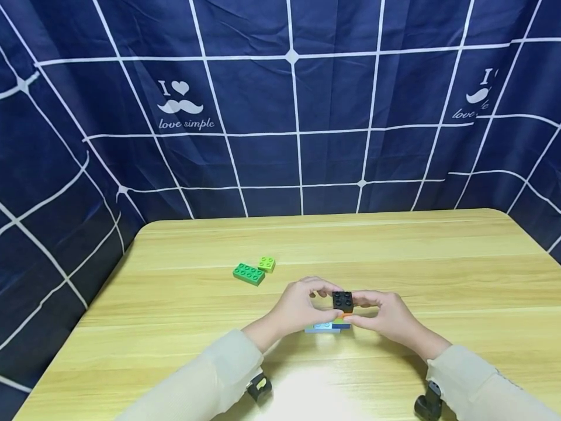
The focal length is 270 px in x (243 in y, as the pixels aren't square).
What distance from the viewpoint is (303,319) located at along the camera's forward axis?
0.396 metres

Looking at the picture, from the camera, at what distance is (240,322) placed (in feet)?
1.706

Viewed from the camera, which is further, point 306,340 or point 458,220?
point 458,220

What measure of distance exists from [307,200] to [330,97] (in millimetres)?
294

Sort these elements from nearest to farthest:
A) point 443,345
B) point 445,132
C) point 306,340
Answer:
point 443,345 < point 306,340 < point 445,132

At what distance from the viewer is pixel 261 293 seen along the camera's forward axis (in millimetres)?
568

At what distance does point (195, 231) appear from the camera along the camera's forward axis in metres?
0.731

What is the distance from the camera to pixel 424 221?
71.7 centimetres

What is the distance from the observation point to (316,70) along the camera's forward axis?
19.57 inches

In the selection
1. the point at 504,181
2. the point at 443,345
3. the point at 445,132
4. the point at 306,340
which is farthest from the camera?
the point at 504,181

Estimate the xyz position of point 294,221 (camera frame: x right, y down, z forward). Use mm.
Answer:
(40, 34, 734)

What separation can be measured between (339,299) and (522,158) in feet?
1.975

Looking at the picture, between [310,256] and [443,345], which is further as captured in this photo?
[310,256]

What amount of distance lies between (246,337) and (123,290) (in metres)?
0.366

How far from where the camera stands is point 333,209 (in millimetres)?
750

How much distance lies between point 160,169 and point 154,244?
208 millimetres

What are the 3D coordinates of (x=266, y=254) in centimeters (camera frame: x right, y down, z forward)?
(-3.3, 11.6, 64.5)

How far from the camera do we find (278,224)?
2.396 ft

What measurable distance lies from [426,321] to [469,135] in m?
0.465

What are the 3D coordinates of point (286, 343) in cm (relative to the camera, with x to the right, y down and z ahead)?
(1.2, 26.1, 48.1)

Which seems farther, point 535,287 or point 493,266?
point 493,266

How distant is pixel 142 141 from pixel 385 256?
0.621 metres

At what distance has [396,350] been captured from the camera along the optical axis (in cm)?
44.7
